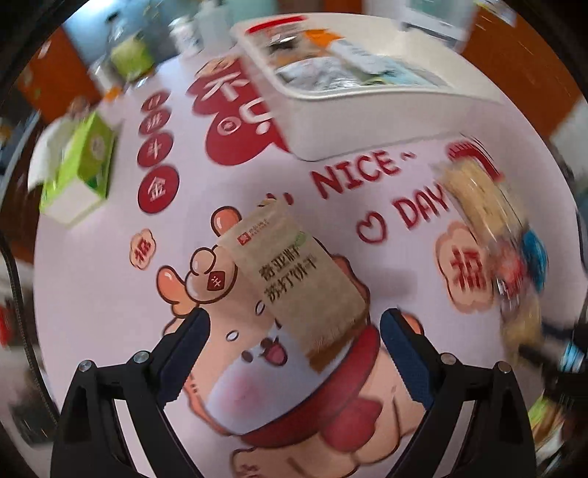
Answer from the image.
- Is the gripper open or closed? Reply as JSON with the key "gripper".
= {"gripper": "open"}
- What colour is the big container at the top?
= The big container at the top is white.
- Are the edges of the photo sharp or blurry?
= The edges of the photo are blurry, while the middle is sharper.
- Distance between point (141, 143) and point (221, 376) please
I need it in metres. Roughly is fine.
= 0.29
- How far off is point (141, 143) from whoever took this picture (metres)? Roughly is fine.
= 0.23
